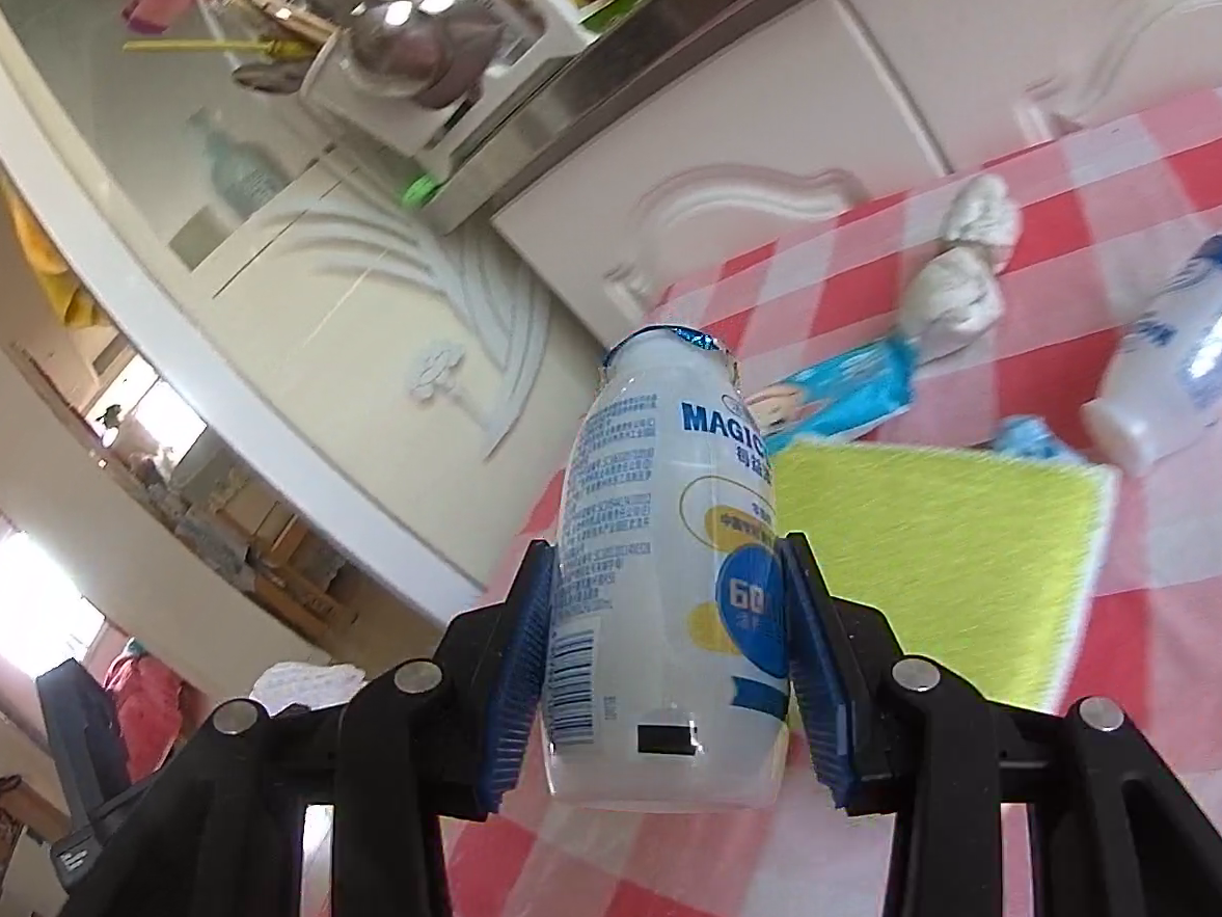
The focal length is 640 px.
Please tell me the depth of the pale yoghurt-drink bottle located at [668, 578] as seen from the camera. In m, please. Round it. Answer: 0.09
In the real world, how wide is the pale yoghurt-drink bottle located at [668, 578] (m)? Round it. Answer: 0.04
